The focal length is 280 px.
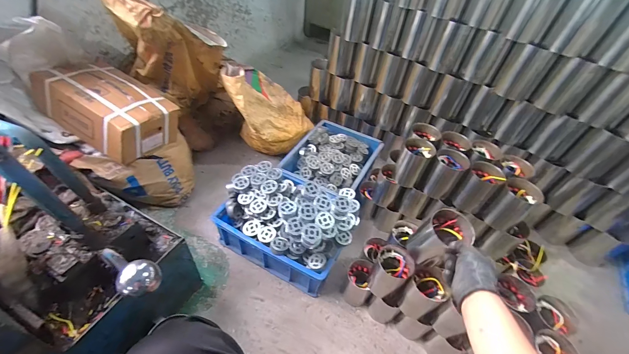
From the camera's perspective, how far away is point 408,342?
835mm

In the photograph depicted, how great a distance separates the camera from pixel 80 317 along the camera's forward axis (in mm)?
558

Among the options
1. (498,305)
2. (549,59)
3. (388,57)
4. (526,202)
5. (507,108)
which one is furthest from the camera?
(388,57)

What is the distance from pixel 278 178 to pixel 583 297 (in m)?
1.180

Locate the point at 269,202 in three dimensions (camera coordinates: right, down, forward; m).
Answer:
(-0.140, 0.081, 0.887)

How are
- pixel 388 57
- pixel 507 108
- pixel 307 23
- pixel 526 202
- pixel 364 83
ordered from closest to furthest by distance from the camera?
pixel 526 202 → pixel 507 108 → pixel 388 57 → pixel 364 83 → pixel 307 23

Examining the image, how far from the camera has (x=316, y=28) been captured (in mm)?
2505

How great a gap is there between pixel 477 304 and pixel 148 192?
1006 millimetres

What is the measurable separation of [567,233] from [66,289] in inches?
62.63

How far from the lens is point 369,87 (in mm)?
1276

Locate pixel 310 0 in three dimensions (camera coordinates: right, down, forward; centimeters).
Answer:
(-3.3, -148.2, 237.8)

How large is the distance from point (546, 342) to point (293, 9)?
95.66 inches

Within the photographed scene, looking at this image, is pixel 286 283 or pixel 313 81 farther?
pixel 313 81

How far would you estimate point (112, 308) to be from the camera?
1.897 ft

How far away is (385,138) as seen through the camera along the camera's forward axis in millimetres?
1356

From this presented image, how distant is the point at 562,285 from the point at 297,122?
1202 mm

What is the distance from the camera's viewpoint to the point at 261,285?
0.899 metres

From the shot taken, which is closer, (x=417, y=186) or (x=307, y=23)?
(x=417, y=186)

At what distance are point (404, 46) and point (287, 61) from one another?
1.458m

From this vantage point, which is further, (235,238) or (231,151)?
(231,151)

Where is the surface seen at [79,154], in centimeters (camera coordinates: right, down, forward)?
(-61.9, -6.0, 74.5)

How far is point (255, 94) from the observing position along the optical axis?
122.3 centimetres

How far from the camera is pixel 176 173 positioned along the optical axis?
1.037 metres
